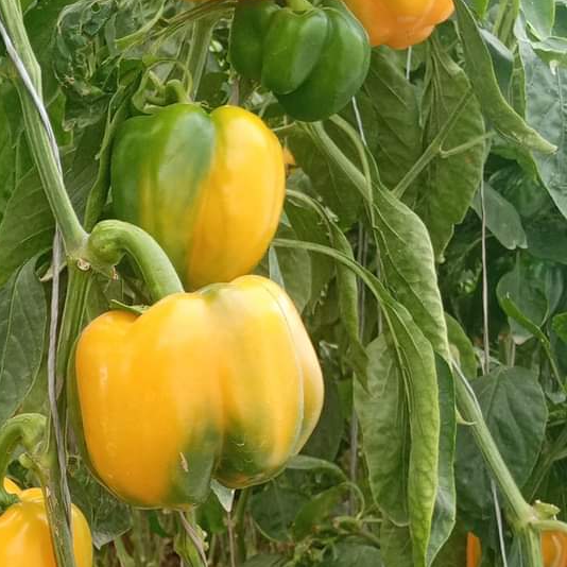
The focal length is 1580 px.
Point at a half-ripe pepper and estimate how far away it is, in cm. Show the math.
Location: (194, 393)
Edge pixels: (84, 442), (310, 344)
Size in pixels = sqrt((310 - 84)^2 + (442 - 344)^2) = 246 px
Physical size ≈ 9.2 cm
Distance from the camera = focal length * physical size / size in pixels = 1580 * 9.2 / 246 = 59.1 cm
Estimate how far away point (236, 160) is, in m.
0.653
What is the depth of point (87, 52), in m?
0.710
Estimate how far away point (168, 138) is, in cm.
64.3
